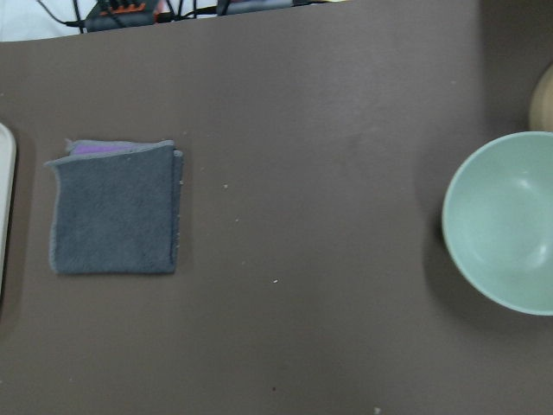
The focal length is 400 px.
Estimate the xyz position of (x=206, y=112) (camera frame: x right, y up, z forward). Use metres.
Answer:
(-0.071, 0.093, 0.398)

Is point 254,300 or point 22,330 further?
point 22,330

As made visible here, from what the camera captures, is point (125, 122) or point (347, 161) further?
point (125, 122)

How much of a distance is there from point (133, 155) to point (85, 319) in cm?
16.5

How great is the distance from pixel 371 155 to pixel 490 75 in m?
0.13

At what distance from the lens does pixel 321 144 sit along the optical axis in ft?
1.24

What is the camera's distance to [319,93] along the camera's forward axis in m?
0.39

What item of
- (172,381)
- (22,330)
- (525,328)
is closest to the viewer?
(525,328)

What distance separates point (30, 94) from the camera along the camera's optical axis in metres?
0.43

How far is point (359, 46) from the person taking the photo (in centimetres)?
38.6

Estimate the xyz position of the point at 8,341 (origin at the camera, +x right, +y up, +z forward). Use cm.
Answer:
(-26.6, -13.3, 39.2)

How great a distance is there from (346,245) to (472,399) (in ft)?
0.53

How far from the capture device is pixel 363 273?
35.5 cm

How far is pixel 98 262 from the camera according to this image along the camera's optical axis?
381 millimetres

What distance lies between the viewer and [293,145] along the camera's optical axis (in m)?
0.38

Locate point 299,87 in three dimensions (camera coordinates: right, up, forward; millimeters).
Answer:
(21, 115, 389)

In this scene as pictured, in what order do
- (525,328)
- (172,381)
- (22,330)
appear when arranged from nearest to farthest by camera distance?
(525,328), (172,381), (22,330)

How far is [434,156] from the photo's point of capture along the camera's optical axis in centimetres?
36.1

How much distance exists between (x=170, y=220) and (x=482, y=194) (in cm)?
27.6

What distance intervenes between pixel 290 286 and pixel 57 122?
0.30 m

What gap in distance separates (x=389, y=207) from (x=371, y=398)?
164mm

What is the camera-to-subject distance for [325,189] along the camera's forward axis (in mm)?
371
